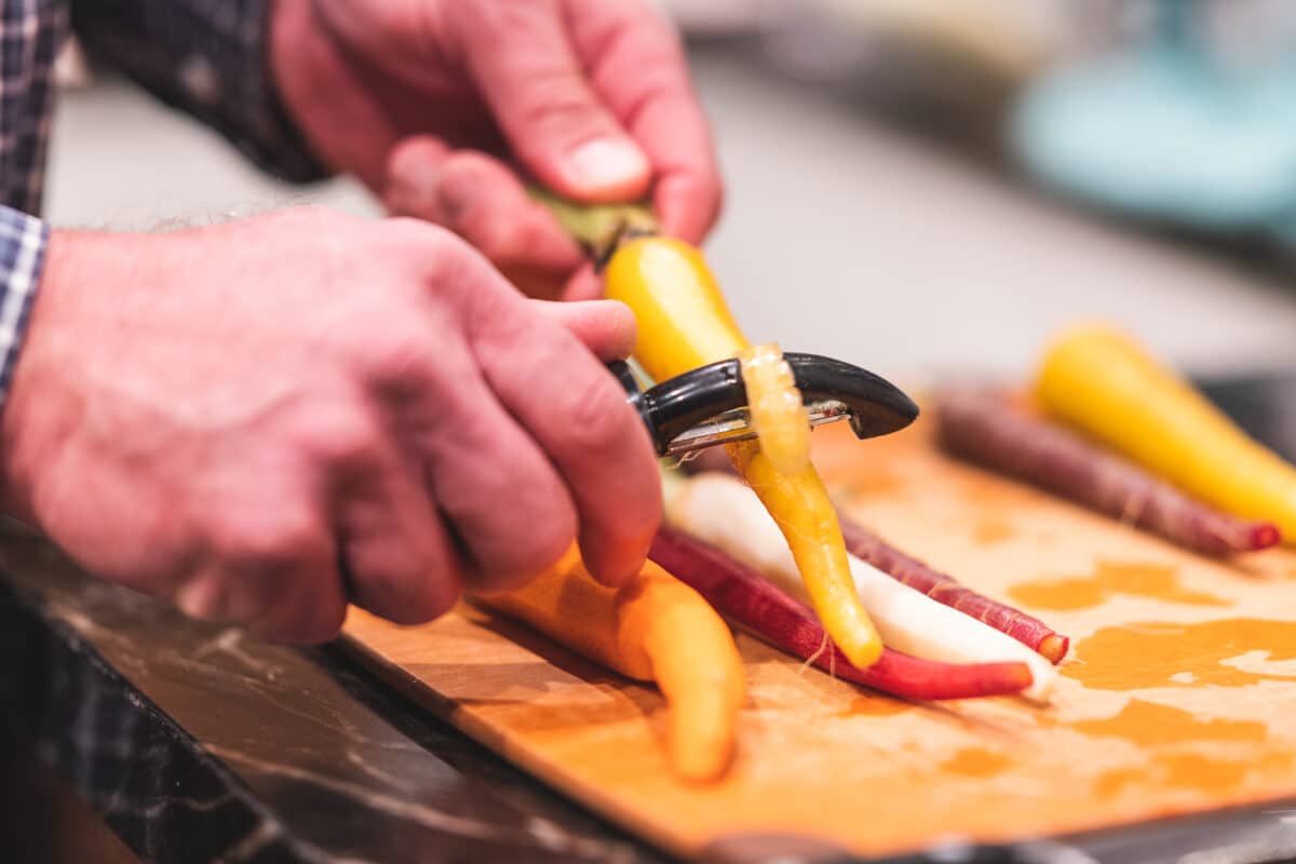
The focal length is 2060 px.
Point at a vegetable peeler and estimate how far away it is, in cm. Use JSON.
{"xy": [727, 413], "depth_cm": 57.4}
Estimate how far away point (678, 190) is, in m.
0.75
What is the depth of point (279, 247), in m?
0.52
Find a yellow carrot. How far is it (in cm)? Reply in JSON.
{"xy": [772, 403], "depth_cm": 55.8}
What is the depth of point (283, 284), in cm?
51.6
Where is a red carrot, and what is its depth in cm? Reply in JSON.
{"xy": [932, 580], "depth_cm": 63.4}
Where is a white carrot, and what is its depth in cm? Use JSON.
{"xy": [876, 590], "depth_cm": 61.2}
